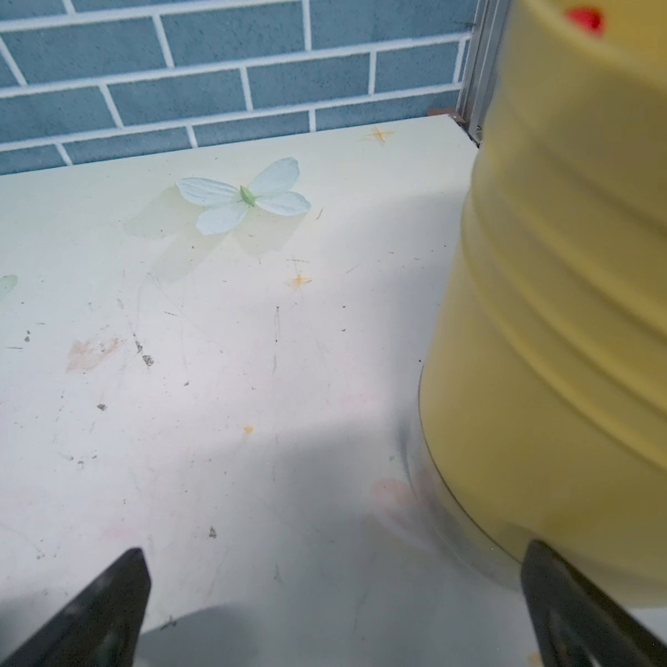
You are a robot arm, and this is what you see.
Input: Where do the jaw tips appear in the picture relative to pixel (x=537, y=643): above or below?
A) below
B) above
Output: B
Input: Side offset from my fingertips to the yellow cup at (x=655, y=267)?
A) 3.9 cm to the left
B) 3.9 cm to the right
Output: B
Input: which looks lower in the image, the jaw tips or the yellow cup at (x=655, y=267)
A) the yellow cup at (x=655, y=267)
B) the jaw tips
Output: B
